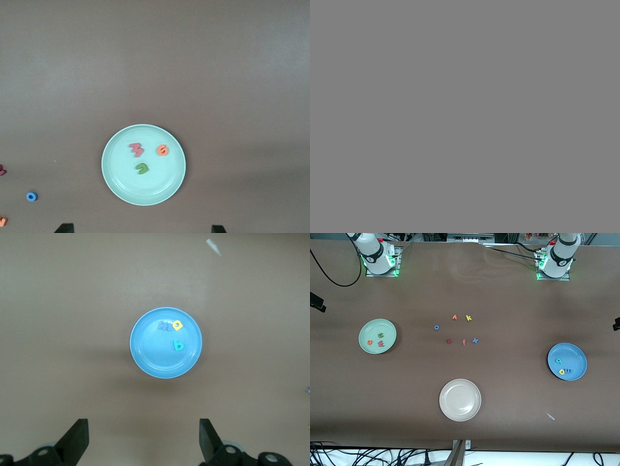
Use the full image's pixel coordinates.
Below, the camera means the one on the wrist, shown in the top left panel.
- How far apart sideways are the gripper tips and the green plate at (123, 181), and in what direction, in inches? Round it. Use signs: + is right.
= -3
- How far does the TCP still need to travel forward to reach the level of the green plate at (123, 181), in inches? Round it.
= 16
